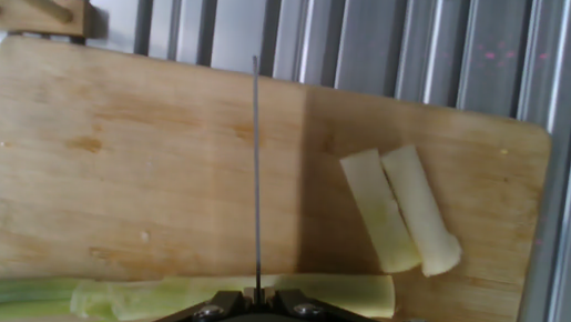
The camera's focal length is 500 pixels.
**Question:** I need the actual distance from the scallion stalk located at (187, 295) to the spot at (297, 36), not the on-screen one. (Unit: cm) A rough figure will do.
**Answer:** 17 centimeters

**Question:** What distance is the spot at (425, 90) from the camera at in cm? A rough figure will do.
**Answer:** 32 centimeters

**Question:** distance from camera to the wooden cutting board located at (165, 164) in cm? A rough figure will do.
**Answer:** 30 centimeters

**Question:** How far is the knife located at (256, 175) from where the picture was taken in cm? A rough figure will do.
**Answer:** 30 centimeters

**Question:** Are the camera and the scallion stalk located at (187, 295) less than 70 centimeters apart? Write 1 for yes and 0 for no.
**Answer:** 1

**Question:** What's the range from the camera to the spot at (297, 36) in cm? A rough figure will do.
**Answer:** 31 centimeters

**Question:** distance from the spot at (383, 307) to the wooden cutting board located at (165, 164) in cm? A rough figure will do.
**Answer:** 15 centimeters

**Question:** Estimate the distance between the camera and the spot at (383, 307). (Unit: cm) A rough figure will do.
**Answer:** 29 centimeters

